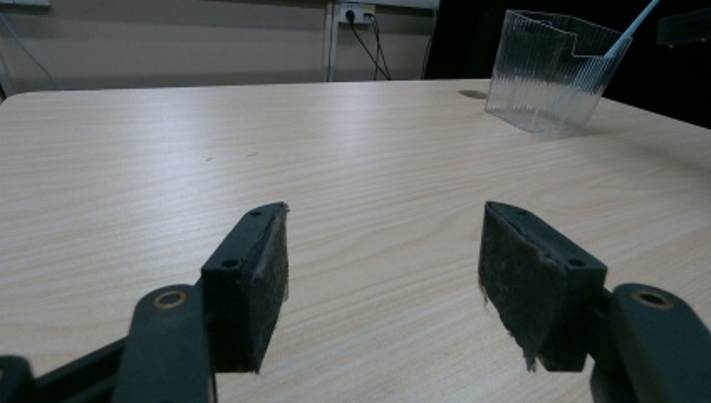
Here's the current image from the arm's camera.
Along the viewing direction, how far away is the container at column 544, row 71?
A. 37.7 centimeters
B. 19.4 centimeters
A.
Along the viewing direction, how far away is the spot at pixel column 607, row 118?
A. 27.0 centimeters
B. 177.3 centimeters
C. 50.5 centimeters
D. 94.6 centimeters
C.
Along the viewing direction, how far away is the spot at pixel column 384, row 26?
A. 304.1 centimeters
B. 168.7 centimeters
B.
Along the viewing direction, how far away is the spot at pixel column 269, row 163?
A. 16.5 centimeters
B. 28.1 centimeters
B.
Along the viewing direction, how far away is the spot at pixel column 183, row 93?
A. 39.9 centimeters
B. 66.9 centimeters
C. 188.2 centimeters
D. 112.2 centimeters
A.
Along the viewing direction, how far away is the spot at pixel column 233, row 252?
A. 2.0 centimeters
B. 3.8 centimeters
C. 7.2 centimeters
C.
